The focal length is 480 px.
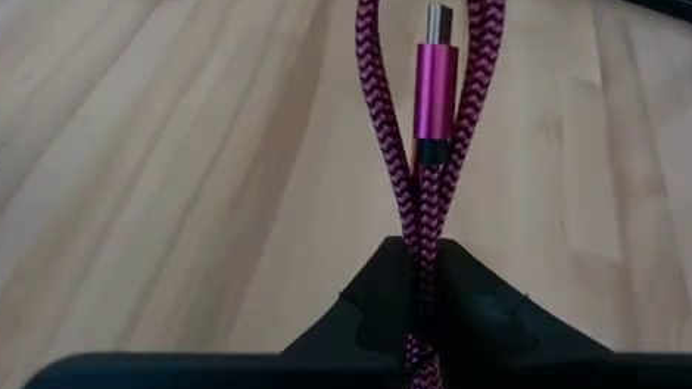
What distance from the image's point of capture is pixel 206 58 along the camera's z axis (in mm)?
364

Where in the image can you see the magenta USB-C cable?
[421, 90]

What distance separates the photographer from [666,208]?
363 millimetres

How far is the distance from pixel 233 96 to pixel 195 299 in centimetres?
15.1

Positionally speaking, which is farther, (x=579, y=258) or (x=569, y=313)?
(x=579, y=258)

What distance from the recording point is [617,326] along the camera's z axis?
30.1 cm

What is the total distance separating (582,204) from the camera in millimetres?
351

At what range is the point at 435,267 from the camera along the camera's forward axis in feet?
0.306

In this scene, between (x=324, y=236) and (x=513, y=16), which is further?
(x=513, y=16)

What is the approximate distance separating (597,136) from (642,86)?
0.106 meters

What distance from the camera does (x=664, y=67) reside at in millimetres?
464

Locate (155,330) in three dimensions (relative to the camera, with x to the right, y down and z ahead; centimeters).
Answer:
(-9.9, 7.1, 25.7)

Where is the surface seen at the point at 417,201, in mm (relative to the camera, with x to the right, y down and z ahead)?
(14, 1, 95)

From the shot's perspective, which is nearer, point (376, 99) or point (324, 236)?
point (376, 99)

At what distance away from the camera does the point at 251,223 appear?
11.77 inches

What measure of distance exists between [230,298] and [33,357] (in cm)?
9.5

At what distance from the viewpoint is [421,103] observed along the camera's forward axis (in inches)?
3.62

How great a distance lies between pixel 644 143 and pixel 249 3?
1.189 feet
